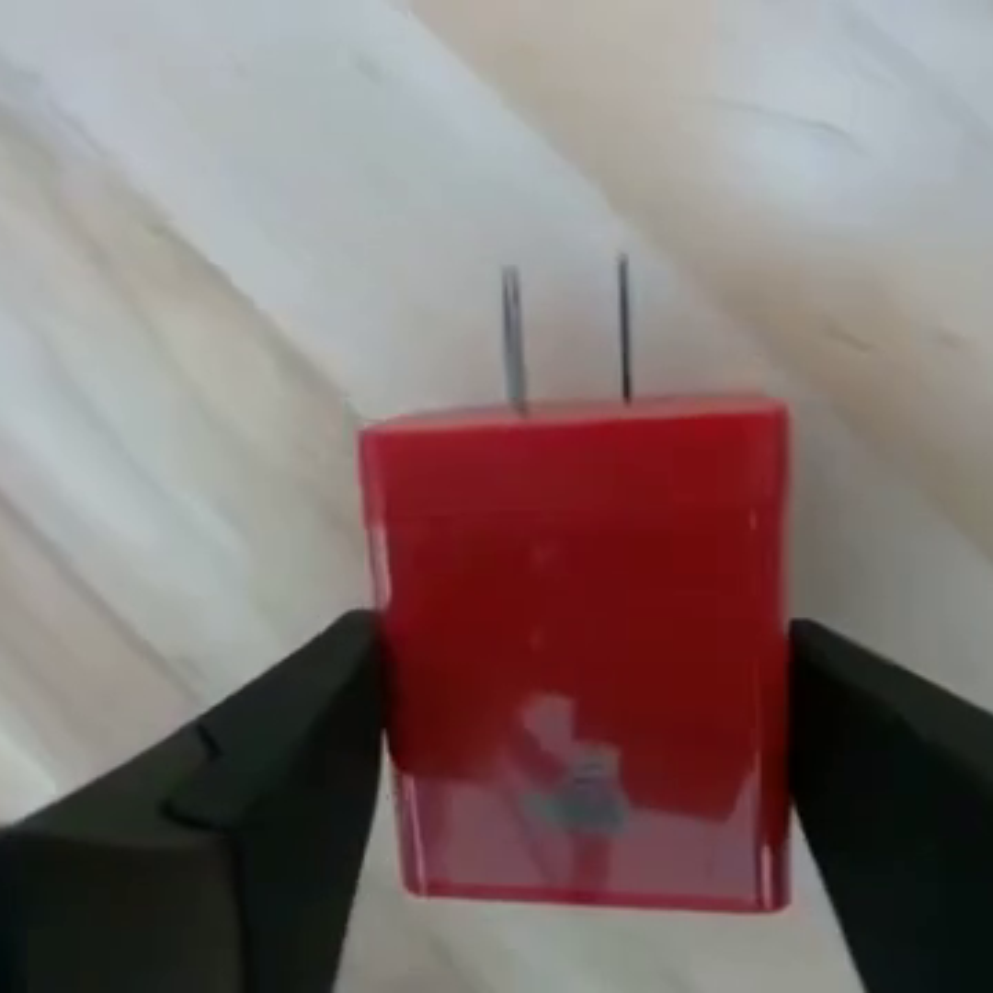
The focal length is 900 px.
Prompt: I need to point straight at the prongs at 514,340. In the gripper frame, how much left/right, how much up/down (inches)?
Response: 0.3 to the left; 1.3 up

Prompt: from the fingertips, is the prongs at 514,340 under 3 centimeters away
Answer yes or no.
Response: No.

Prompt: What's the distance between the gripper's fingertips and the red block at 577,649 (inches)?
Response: 0.6

